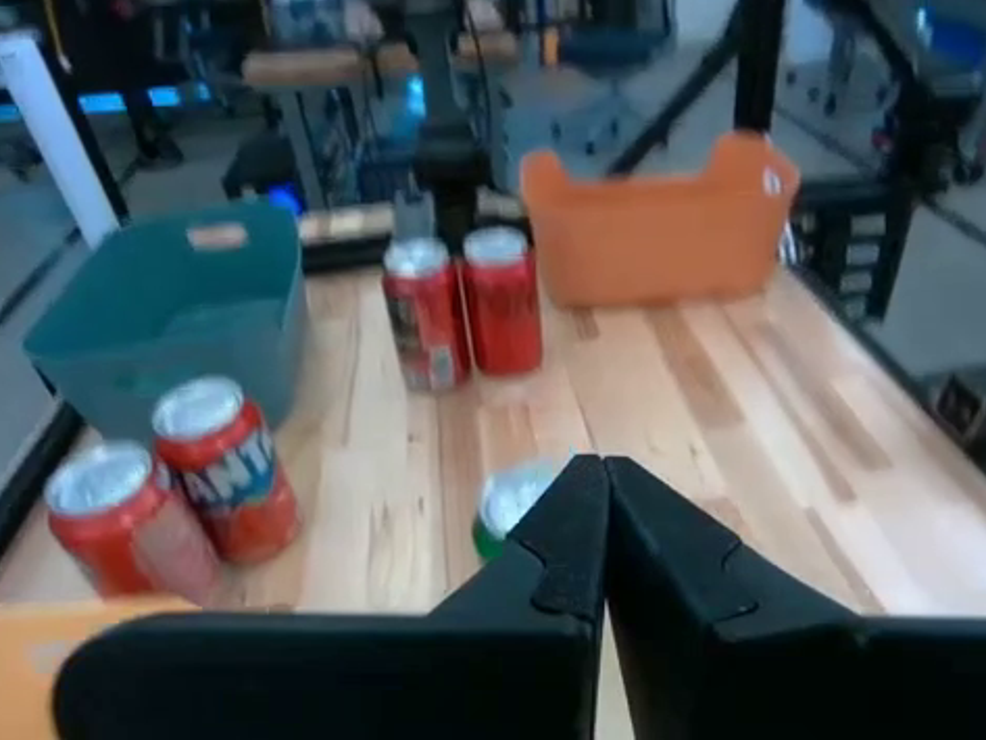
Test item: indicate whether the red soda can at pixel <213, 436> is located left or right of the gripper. left
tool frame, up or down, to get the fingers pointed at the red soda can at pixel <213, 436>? down
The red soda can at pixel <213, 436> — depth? 412mm
